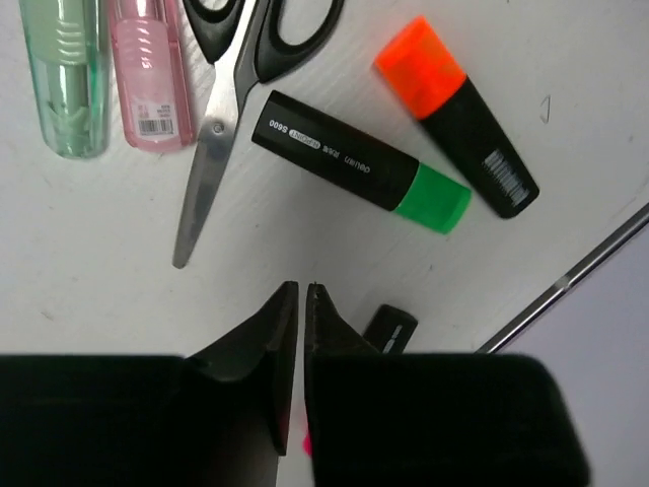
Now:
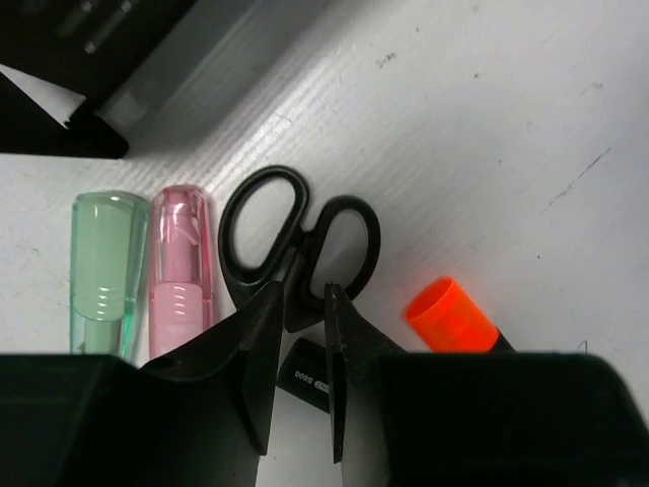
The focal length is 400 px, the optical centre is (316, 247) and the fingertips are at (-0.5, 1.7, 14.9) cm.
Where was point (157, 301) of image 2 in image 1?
[121, 44]
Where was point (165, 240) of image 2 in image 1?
out of view
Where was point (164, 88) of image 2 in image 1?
out of view
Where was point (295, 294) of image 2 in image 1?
[264, 38]
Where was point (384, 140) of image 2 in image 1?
out of view
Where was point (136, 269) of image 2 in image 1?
[93, 6]
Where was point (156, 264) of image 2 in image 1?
[115, 2]
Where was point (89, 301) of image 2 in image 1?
[48, 38]
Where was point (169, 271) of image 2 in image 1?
[130, 4]
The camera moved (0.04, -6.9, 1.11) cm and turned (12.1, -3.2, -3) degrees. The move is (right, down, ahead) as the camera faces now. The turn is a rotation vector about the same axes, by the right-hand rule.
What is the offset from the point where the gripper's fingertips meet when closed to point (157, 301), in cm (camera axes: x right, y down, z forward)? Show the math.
Match in image 1: (121, 44)
Lens distortion: small
Corrected for the turn = (121, 44) rotated by (-12.1, 3.2, 3) degrees = (170, 136)
Parallax in y = 136 - 301 = -165 px
Pixels from centre = 136 - 247 = -111 px
Depth = (focal length * move down - pixels from centre * move ahead) / parallax = (400 * (-6.9) - (-111) * 1.11) / (-165) = (-2760 - (-123.21)) / (-165) = -2636.79 / (-165) = 16.0 cm
Right of the camera = (x - centre x) * depth / focal length = (157 - 316) * 16.0 / 400 = -6.4 cm
Down from the camera = (y - centre y) * depth / focal length = (301 - 247) * 16.0 / 400 = 2.2 cm
Offset = (right, down, depth) - fingertips = (-6.4, 2.2, 16.0) - (-0.5, 1.7, 14.9) = (-5.9, 0.5, 1.1) cm
Is that point where the fingertips would close? no
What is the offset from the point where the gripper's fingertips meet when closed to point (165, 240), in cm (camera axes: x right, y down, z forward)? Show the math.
Match in image 1: out of view, so can't triangulate
Depth: about 15.3 cm
Right of the camera = (x - centre x) * depth / focal length = (165 - 316) * 15.3 / 400 = -5.8 cm
Down from the camera = (y - centre y) * depth / focal length = (240 - 247) * 15.3 / 400 = -0.3 cm
Offset = (right, down, depth) - fingertips = (-5.8, -0.3, 15.3) - (-0.5, 1.7, 14.9) = (-5.3, -2.0, 0.4) cm
Is that point where the fingertips would close? no
